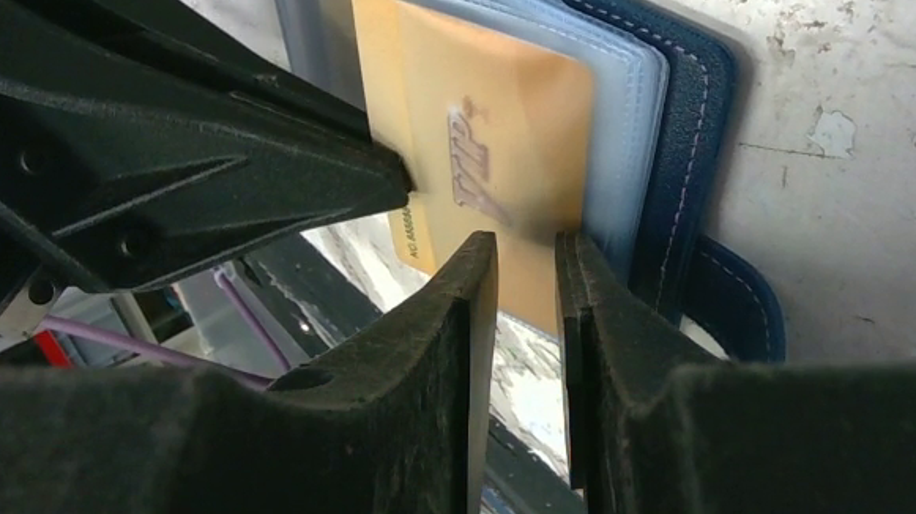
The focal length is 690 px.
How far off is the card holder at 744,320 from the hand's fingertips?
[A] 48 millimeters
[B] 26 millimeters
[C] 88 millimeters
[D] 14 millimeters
A

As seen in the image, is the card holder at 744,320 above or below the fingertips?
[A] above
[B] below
B

